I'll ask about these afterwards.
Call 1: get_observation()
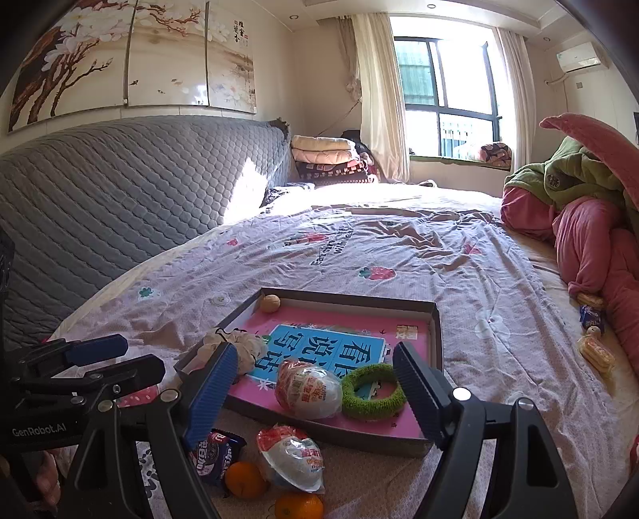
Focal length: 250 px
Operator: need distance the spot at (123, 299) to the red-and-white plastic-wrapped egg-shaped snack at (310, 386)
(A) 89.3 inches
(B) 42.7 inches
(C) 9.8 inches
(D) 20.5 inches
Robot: (D)
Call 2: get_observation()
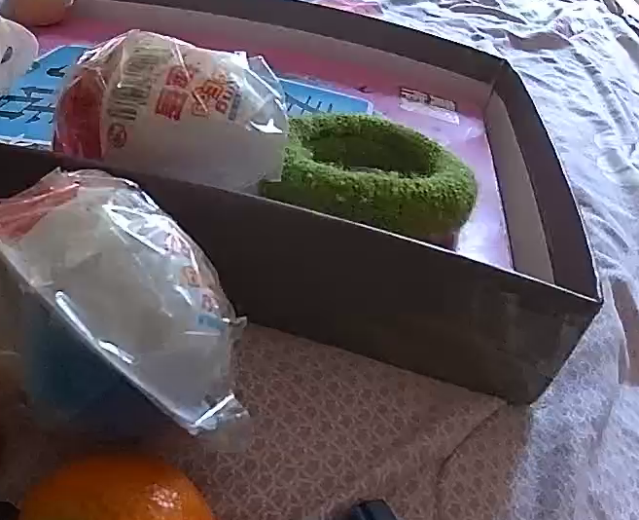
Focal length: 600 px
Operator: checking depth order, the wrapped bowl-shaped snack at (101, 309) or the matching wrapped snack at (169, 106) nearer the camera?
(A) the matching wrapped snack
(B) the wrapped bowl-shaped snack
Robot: (B)
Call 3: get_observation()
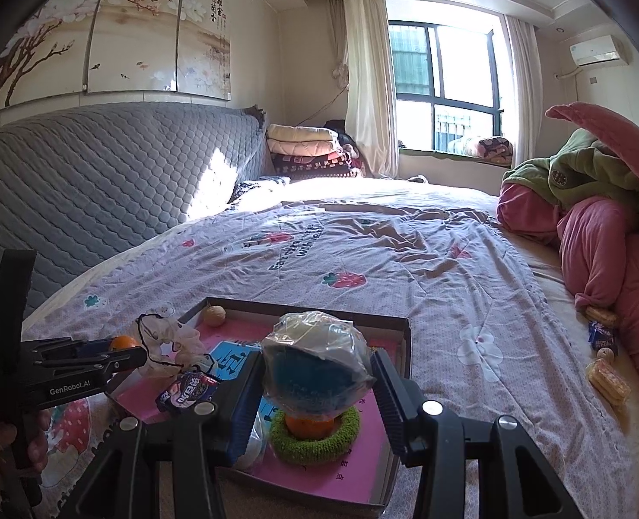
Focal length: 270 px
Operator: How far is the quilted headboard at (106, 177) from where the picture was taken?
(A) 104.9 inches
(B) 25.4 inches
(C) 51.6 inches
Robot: (B)
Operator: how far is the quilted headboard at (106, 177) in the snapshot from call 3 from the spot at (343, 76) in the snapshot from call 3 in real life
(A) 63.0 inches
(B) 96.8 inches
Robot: (B)
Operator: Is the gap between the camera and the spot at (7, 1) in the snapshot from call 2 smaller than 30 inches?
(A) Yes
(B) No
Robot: (A)
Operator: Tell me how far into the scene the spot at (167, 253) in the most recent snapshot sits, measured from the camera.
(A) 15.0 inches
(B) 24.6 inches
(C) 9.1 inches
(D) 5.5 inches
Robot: (B)
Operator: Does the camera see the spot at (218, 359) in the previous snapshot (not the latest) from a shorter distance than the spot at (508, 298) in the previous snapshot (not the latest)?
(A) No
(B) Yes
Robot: (B)
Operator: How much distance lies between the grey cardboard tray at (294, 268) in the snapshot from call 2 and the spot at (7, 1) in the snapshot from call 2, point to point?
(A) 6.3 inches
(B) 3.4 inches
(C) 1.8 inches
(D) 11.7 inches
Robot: (D)
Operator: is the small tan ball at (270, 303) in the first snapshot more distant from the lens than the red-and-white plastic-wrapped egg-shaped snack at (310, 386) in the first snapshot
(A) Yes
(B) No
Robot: (A)
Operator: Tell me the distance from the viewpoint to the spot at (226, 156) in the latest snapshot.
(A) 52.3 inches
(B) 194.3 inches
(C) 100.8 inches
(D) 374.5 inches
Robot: (A)
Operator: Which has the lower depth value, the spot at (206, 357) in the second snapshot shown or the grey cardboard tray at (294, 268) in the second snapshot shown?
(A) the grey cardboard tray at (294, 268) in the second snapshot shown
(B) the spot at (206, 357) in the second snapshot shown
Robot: (B)
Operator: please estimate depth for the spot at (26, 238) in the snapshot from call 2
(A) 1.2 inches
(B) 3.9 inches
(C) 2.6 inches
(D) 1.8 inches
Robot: (B)
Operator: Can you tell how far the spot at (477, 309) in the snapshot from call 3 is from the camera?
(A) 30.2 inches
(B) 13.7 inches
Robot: (B)
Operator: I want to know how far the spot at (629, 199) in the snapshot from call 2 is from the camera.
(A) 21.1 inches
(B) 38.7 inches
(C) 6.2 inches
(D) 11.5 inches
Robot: (D)
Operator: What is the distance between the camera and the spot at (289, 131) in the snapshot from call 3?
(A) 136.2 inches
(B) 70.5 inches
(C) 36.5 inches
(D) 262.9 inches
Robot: (B)
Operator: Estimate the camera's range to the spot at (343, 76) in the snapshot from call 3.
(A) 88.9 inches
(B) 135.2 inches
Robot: (A)
